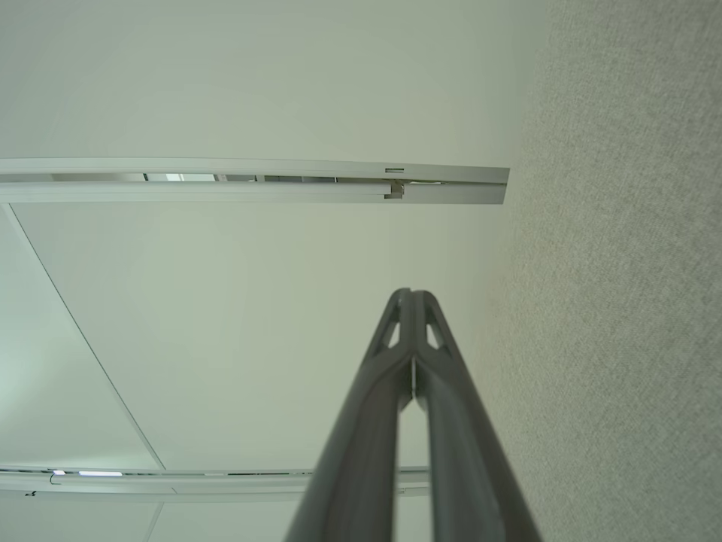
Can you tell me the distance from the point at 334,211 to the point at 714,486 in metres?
0.624

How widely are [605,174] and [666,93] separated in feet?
0.178

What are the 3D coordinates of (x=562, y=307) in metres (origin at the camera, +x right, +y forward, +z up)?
(0.145, 0.255, -0.027)

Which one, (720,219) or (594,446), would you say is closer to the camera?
(720,219)

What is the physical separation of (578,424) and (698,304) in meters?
0.130

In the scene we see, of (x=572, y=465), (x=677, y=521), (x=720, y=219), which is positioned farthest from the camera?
(x=572, y=465)

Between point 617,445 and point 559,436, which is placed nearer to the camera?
point 617,445

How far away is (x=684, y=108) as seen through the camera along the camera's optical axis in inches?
5.70

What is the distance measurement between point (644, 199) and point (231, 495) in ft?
4.231

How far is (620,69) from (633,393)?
177 millimetres

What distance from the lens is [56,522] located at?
114.0cm

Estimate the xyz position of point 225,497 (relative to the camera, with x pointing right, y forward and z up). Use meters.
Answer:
(-0.397, 1.127, -0.668)

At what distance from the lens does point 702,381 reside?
0.137 metres

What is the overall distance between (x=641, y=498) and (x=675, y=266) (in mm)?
122

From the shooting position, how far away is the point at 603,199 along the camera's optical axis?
205mm

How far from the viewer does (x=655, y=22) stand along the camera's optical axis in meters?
0.162

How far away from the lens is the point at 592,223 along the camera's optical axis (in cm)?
21.6

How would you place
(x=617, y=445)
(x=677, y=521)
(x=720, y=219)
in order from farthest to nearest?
(x=617, y=445), (x=677, y=521), (x=720, y=219)

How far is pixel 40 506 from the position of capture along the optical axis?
3.768 feet

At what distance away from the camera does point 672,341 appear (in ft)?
0.502

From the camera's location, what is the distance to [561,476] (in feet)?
0.844

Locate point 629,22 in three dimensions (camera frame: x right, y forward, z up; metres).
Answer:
(0.145, 0.182, 0.135)

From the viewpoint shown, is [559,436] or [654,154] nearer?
[654,154]
